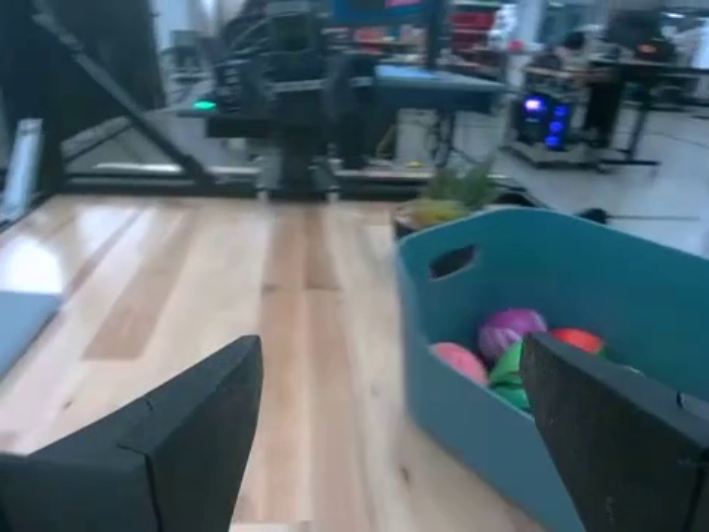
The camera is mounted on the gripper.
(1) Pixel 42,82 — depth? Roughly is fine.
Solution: 64 centimetres
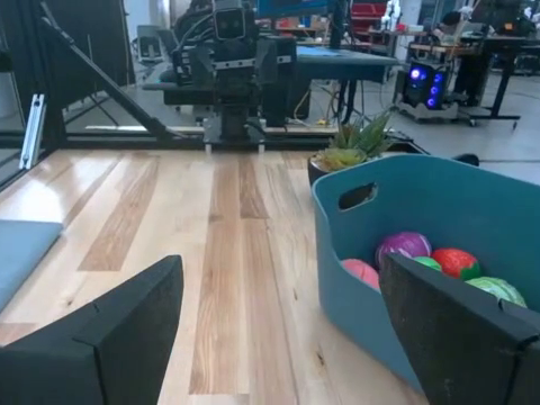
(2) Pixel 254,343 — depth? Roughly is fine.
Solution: 30 centimetres
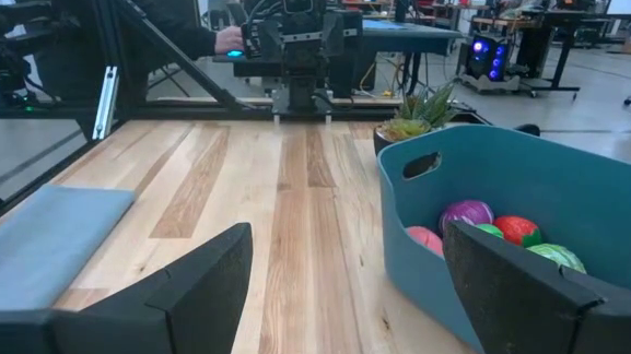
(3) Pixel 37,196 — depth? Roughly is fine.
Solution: 42 centimetres
